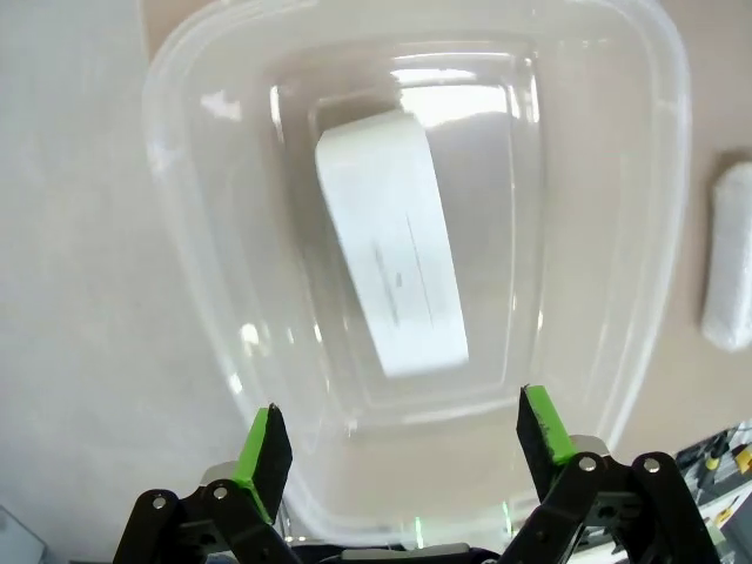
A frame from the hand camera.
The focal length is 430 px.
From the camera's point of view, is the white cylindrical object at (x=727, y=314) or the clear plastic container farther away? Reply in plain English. The white cylindrical object is further.
